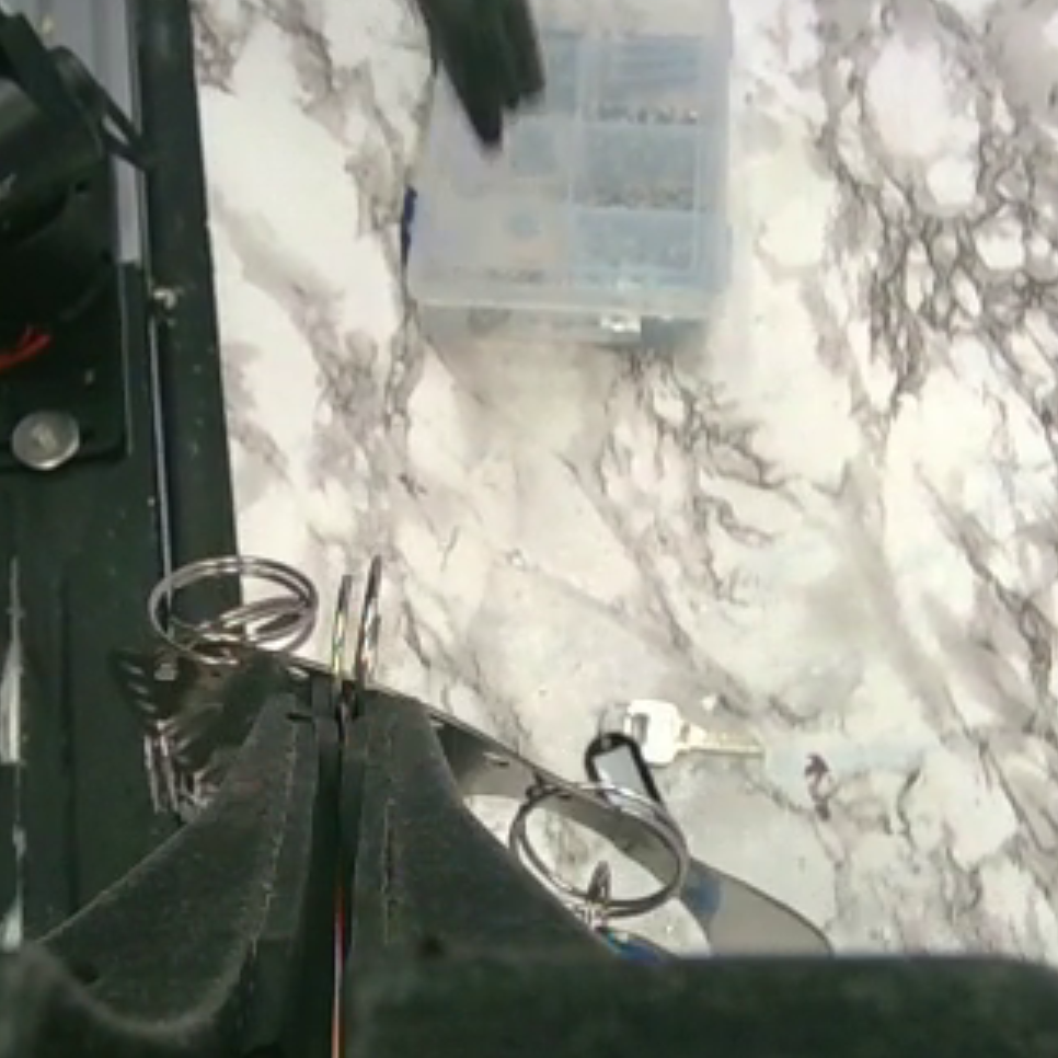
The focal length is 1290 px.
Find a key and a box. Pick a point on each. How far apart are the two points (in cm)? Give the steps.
Key: pixel (655, 724), depth ≈ 49.4 cm
Box: pixel (583, 231), depth ≈ 56.5 cm
Difference across the image ≈ 20.7 cm
Depth difference = 56.5 - 49.4 = 7.1 cm
Straight-line distance = √(difference across the image² + depth difference²) = √(20.7² + 7.1²) = 21.9 cm
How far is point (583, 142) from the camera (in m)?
0.587
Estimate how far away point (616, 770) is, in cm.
48.7
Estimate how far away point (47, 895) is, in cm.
48.2
